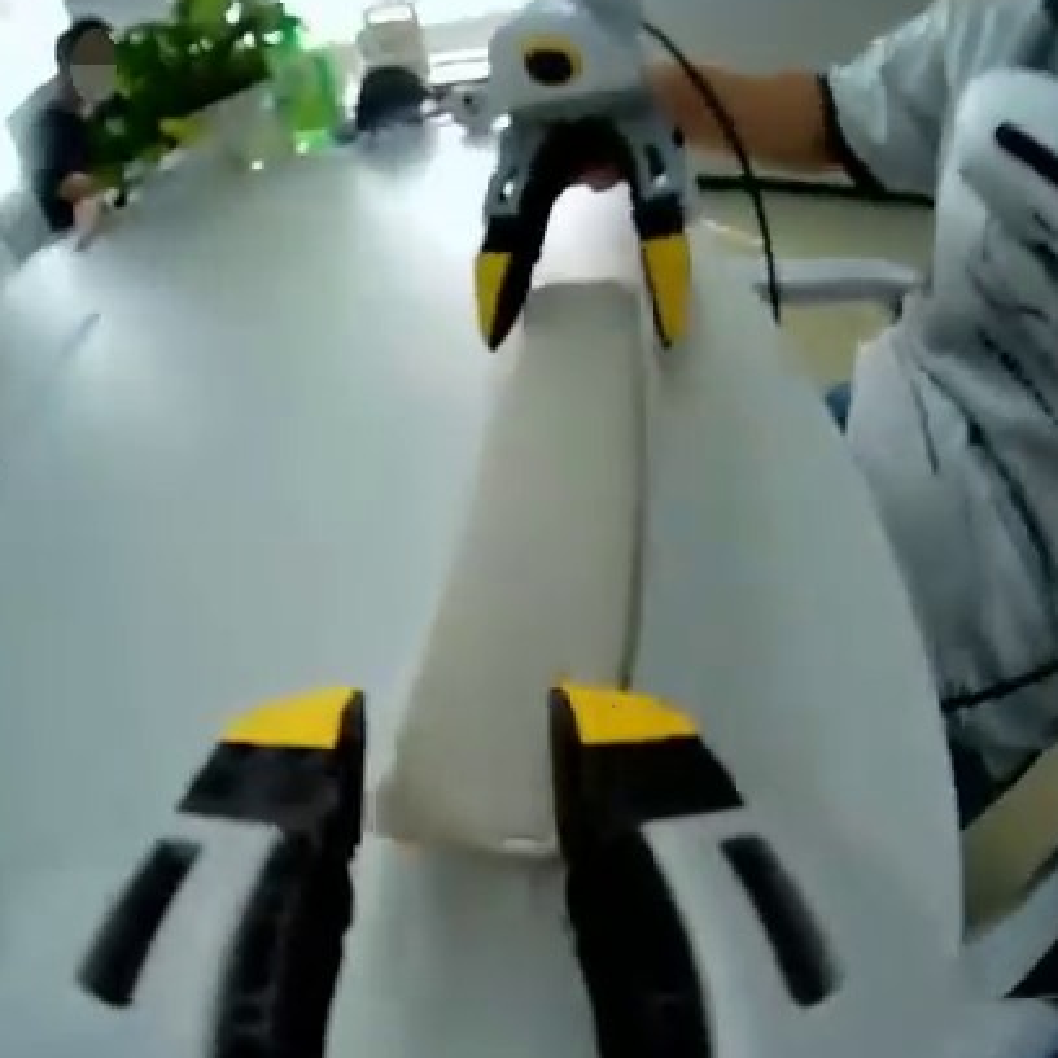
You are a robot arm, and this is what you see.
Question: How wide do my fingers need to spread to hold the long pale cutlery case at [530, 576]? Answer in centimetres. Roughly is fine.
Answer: 6 cm.

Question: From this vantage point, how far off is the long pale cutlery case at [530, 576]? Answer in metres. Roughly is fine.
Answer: 0.17 m.

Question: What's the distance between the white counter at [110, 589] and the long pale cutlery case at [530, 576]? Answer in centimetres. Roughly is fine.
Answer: 20 cm.

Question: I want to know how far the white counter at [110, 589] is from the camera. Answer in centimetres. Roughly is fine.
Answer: 21 cm.

